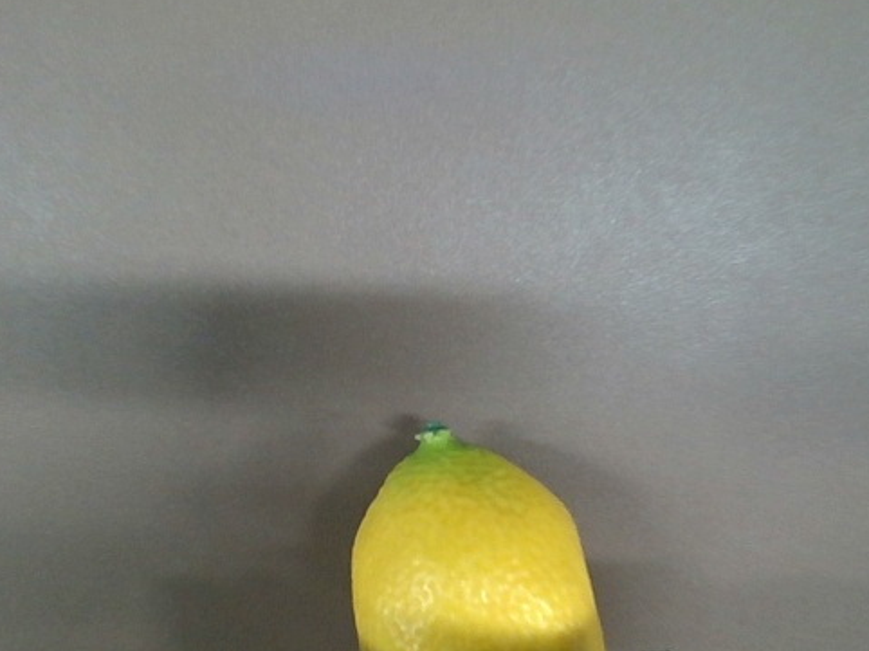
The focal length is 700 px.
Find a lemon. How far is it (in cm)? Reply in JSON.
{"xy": [475, 614], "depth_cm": 14.0}
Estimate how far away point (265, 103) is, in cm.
17.7
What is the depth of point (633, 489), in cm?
19.6
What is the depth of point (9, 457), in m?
0.194
